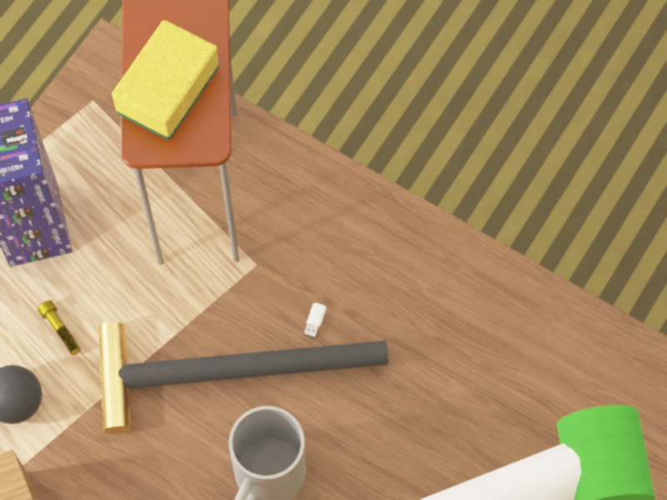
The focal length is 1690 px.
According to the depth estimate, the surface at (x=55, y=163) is 1.81 m from the camera.
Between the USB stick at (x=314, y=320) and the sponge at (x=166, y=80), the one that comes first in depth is the sponge.
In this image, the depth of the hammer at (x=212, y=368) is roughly 1.69 m.
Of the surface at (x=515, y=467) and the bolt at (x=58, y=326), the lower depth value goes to the surface at (x=515, y=467).
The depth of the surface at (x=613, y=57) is 2.90 m.
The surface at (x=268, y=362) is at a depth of 1.69 m.
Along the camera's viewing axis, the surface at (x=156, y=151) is 1.50 m out.
